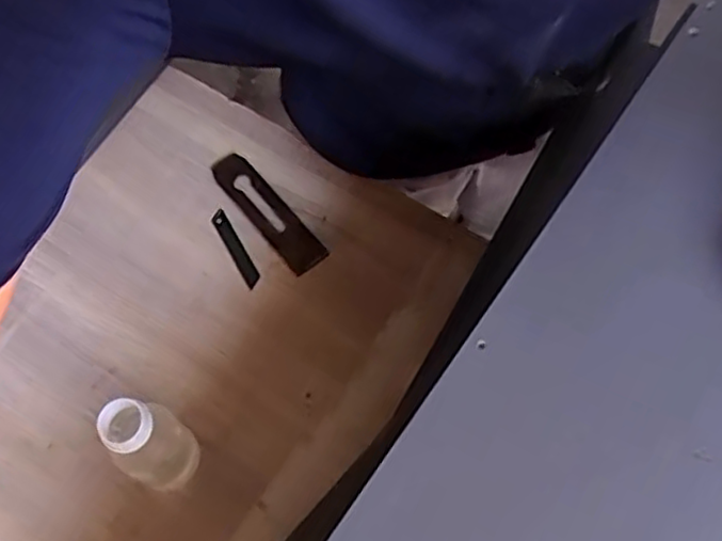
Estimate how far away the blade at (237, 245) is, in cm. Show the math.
Endpoints: (215, 212), (256, 285)
True size ≈ 8.8 cm
Apparent size = √((256 − 215)² + (285 − 212)²) = 84 px
Focal length ≈ 720 px
Distance = focal length × true size / apparent size = 720 × 8.8 / 84 = 75.4 cm
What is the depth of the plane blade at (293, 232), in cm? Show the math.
Endpoints: (219, 159), (315, 266)
True size ≈ 15.5 cm
Apparent size = √((315 − 219)² + (266 − 159)²) = 144 px
Distance = focal length × true size / apparent size = 720 × 15.5 / 144 = 77.5 cm
